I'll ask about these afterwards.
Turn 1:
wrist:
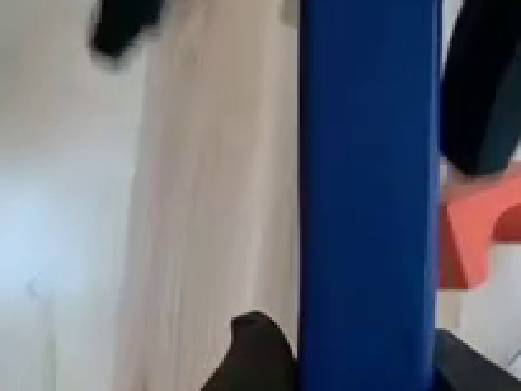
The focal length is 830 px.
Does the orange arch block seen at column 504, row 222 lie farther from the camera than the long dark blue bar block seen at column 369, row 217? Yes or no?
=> Yes.
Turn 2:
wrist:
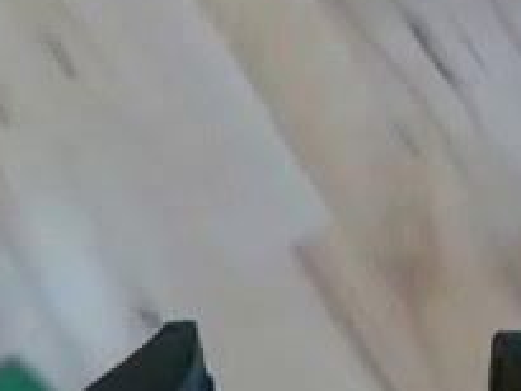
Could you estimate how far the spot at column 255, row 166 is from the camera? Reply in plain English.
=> The camera is 10.7in from the spot at column 255, row 166.
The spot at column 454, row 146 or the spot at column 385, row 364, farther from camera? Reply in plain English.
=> The spot at column 454, row 146, by depth.
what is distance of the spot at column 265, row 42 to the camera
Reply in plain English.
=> Estimated at 11.4in.
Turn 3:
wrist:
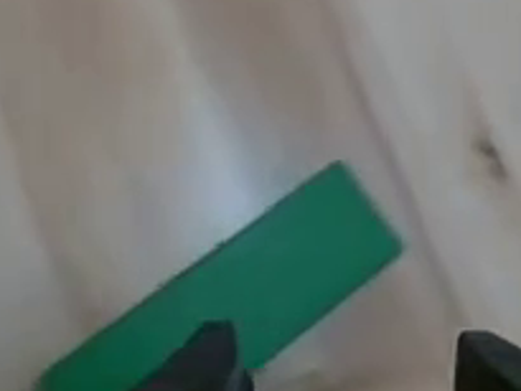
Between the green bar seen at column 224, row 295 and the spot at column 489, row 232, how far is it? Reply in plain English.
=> ~2.6in
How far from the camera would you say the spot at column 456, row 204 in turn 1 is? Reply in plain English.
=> The depth is 10.3in.
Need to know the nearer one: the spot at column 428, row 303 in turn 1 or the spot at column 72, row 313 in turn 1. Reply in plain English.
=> The spot at column 428, row 303 in turn 1 is in front.
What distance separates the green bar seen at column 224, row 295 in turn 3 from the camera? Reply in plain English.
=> Estimated at 6.4in.
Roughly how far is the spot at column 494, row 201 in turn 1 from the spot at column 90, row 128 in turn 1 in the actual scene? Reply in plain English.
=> Looks like 5.2in.
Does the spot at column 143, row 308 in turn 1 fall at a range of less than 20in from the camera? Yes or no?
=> Yes.
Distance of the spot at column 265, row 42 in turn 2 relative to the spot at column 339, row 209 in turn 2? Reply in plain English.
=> Roughly 2.5in in a straight line.
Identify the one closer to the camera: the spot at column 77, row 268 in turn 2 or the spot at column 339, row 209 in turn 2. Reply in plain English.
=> Closer: the spot at column 77, row 268 in turn 2
